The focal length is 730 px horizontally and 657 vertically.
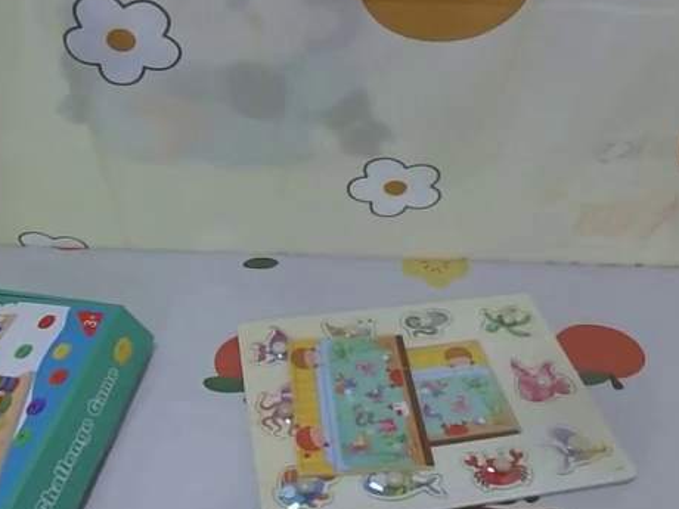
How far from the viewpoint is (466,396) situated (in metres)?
0.659

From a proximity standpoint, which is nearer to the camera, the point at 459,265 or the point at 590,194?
the point at 590,194

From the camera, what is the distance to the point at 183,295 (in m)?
0.734

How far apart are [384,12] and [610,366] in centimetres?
41.8

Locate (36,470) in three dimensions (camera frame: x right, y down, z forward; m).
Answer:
(-0.217, 0.171, 0.530)

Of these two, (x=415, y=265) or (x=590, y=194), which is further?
(x=415, y=265)

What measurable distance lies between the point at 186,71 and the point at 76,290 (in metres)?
0.297

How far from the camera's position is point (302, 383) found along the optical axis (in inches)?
25.65

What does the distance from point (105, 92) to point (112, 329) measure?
8.95 inches

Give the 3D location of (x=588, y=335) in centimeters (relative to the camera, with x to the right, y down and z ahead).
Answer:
(24.2, 8.7, 72.3)

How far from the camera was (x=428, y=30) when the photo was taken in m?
0.558

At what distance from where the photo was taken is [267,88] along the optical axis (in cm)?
61.1

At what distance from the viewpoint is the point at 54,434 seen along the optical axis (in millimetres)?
552

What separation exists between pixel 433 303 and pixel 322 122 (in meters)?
0.239

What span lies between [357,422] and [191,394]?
5.75 inches

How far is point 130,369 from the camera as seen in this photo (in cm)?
63.5

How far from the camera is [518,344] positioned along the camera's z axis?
70.3 centimetres

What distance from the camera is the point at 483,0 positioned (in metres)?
0.533

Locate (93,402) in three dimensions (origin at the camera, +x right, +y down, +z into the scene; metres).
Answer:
(-0.198, 0.131, 0.592)

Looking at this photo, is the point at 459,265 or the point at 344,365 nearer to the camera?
the point at 344,365

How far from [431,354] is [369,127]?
24.3cm
